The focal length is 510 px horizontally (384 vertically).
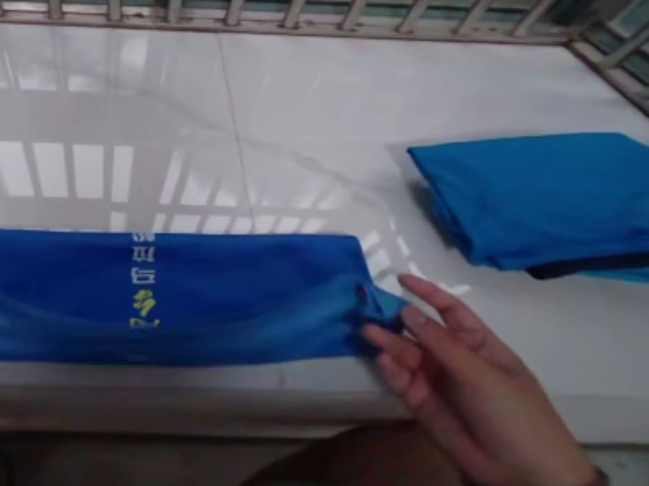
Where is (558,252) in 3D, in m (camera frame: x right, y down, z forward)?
(0.208, -0.001, 0.616)

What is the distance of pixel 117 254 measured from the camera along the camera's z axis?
1.673 ft

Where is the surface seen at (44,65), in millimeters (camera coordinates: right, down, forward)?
(-492, -411, 784)

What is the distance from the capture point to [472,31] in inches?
36.97

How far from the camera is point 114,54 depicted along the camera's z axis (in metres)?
0.803

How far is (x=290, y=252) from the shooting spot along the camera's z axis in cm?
55.8

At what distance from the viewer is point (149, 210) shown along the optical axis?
1.959 metres

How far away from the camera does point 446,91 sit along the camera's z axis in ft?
3.402

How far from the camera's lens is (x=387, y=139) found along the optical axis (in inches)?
44.49

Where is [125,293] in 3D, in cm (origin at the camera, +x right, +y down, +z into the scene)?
(-18.6, 7.0, 49.9)

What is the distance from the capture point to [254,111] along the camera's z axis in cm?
99.2

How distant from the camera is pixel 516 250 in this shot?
0.615m
